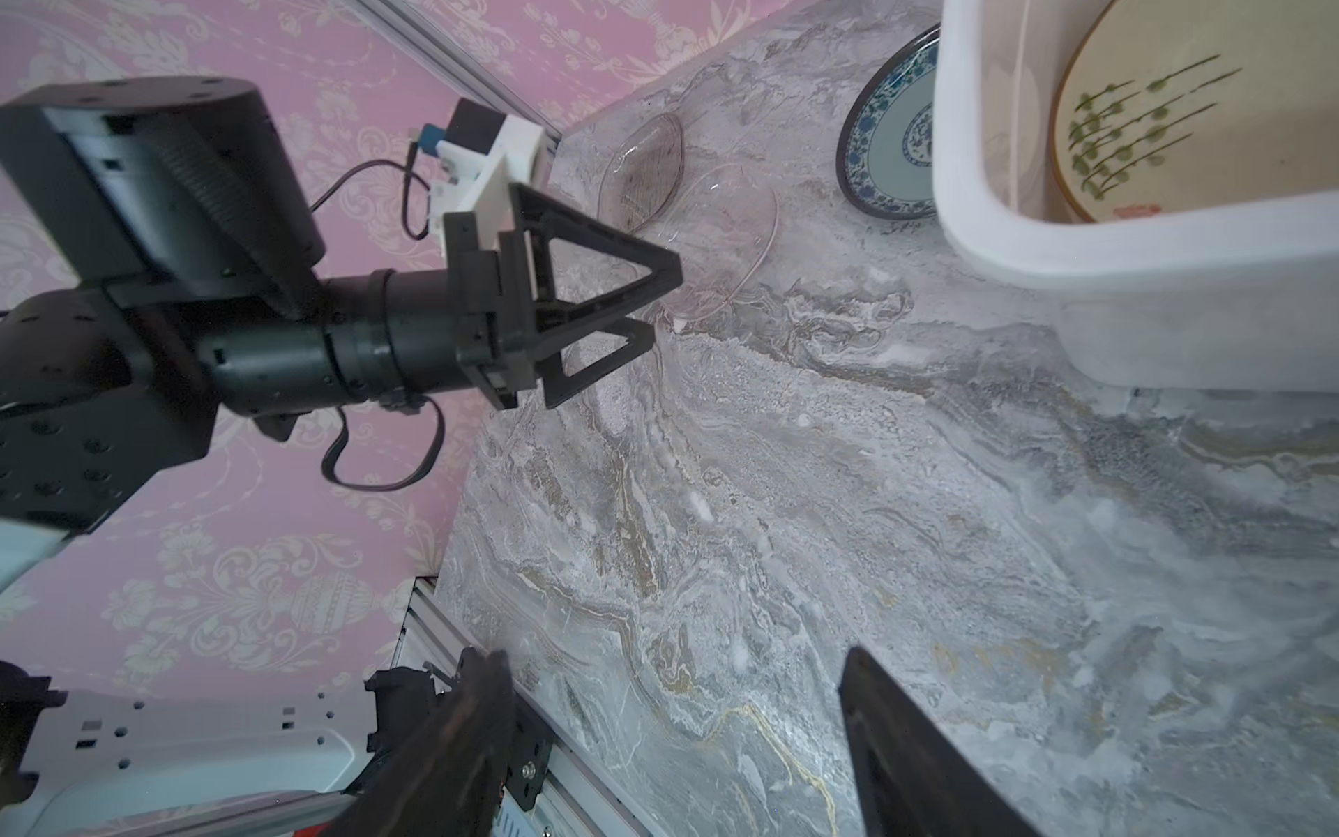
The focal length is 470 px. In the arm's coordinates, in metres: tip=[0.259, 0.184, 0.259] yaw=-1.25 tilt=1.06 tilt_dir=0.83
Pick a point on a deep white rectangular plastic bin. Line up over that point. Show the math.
Deep white rectangular plastic bin: pixel (1141, 271)
Where the gripper would land: (956, 637)
Offset right in the picture ~ 0.097 m
Offset up in the picture ~ 0.082 m
Picture right, in the arm's axes = (cos(yaw), sin(yaw)) = (cos(-1.25), sin(-1.25)) = (0.315, -0.949)
Picture up, in the arm's axes = (-sin(yaw), cos(yaw)) = (0.949, 0.315)
Move = offset right * picture right + offset up * picture up = 0.097 * (0.315, -0.949) + 0.082 * (0.949, 0.315) = (0.108, -0.066) m
Target = tip + move = (0.259, 0.184) + (0.108, -0.066) = (0.367, 0.118) m
Length of the move = sqrt(0.108**2 + (-0.066)**2) = 0.127 m
Lined up to begin with (within 0.02 m)? 0.127 >= 0.02, so no
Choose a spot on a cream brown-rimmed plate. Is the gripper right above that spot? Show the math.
Cream brown-rimmed plate: pixel (1197, 100)
Where the gripper would land: (956, 637)
Offset right in the picture ~ 0.155 m
Offset up in the picture ~ 0.207 m
Picture right, in the arm's axes = (cos(yaw), sin(yaw)) = (cos(-1.25), sin(-1.25)) = (0.315, -0.949)
Picture up, in the arm's axes = (-sin(yaw), cos(yaw)) = (0.949, 0.315)
Move = offset right * picture right + offset up * picture up = 0.155 * (0.315, -0.949) + 0.207 * (0.949, 0.315) = (0.245, -0.082) m
Target = tip + move = (0.259, 0.184) + (0.245, -0.082) = (0.504, 0.102) m
Length of the move = sqrt(0.245**2 + (-0.082)**2) = 0.258 m
Lined up (within 0.02 m)? 0.258 >= 0.02, so no
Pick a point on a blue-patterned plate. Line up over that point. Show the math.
Blue-patterned plate: pixel (886, 132)
Where the gripper would land: (956, 637)
Offset right in the picture ~ 0.027 m (measured in the arm's xy plane; from this camera angle, the point appears left of the landing spot)
Offset up in the picture ~ 0.346 m
Picture right, in the arm's axes = (cos(yaw), sin(yaw)) = (cos(-1.25), sin(-1.25)) = (0.315, -0.949)
Picture up, in the arm's axes = (-sin(yaw), cos(yaw)) = (0.949, 0.315)
Move = offset right * picture right + offset up * picture up = 0.027 * (0.315, -0.949) + 0.346 * (0.949, 0.315) = (0.337, 0.083) m
Target = tip + move = (0.259, 0.184) + (0.337, 0.083) = (0.596, 0.267) m
Length of the move = sqrt(0.337**2 + 0.083**2) = 0.347 m
Lined up to begin with (within 0.02 m)? 0.347 >= 0.02, so no
